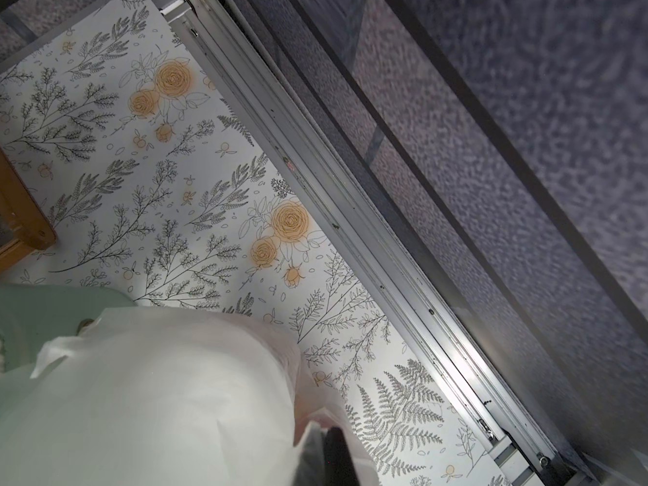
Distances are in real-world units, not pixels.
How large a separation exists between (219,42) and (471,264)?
366mm

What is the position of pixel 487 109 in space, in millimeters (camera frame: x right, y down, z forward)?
(85, -64, 174)

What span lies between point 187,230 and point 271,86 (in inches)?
7.46

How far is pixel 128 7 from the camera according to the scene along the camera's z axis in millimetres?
377

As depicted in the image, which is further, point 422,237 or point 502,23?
point 422,237

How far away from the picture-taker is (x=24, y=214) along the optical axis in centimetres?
30.8

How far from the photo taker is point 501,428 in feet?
1.156

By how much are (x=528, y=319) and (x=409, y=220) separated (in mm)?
136

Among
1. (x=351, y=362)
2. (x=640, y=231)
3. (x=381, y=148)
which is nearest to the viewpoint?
(x=640, y=231)

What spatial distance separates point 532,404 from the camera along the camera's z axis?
34.7 cm

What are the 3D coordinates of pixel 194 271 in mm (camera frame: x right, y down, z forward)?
(-135, 29, 337)

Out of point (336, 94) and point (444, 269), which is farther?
point (444, 269)

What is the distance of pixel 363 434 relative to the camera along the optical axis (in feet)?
1.061

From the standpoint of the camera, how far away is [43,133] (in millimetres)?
348

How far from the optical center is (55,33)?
36.4 centimetres

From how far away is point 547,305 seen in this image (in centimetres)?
22.7

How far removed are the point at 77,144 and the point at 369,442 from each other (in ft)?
1.383

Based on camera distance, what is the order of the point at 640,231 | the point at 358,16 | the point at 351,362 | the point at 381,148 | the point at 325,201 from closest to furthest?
the point at 640,231 → the point at 358,16 → the point at 381,148 → the point at 351,362 → the point at 325,201

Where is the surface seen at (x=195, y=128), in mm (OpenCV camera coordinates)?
(-140, -116, 361)

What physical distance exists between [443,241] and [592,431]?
0.197 metres

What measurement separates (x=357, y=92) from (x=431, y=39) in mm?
106

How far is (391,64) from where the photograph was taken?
220mm

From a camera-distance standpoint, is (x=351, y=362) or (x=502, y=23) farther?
(x=351, y=362)
